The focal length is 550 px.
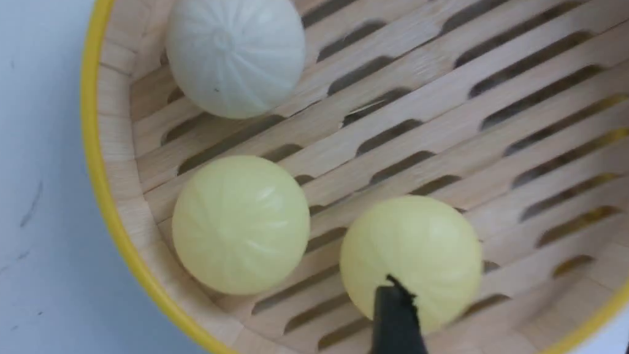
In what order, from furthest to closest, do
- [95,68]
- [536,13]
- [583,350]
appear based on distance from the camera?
[583,350], [536,13], [95,68]

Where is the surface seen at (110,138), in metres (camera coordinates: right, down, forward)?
(-0.079, -0.015, 0.215)

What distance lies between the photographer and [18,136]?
269mm

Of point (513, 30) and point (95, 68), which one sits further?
point (513, 30)

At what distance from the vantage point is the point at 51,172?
0.270 meters

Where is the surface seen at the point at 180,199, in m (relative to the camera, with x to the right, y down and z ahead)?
(-0.051, 0.008, 0.212)

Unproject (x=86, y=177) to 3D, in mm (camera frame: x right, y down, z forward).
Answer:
(-111, 0, 269)

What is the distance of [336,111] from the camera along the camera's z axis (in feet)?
0.768

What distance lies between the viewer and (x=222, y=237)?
20.6 cm

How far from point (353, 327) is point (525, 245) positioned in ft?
0.272

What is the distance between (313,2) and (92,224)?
0.151m

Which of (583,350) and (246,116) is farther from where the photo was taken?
(583,350)

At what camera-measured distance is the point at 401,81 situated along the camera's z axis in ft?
0.758

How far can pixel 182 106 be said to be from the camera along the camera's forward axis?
0.233m

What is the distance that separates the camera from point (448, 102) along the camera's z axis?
0.760 ft

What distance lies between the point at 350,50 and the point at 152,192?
104mm

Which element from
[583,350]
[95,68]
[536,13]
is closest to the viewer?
[95,68]

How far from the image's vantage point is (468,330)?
9.56 inches

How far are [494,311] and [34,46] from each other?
0.244 m

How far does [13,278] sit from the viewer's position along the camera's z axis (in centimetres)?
27.6

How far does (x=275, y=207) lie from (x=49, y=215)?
0.133 m

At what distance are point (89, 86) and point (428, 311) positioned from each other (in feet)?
0.499

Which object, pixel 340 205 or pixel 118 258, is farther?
pixel 118 258
